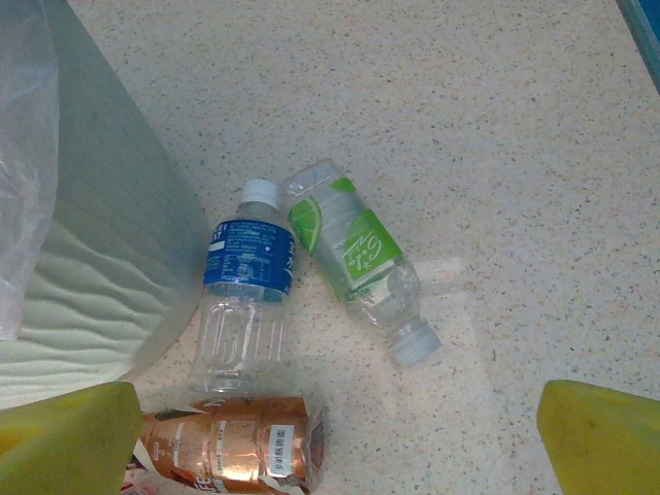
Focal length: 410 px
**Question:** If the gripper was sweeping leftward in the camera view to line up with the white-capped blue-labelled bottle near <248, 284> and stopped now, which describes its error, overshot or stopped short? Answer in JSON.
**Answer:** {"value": "stopped short"}

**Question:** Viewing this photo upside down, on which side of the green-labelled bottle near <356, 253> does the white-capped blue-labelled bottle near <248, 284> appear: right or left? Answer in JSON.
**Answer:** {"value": "right"}

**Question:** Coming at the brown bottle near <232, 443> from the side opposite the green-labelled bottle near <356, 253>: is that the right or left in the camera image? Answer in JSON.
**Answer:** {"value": "left"}

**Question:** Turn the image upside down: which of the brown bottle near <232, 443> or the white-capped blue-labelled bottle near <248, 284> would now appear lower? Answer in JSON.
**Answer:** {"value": "the white-capped blue-labelled bottle"}

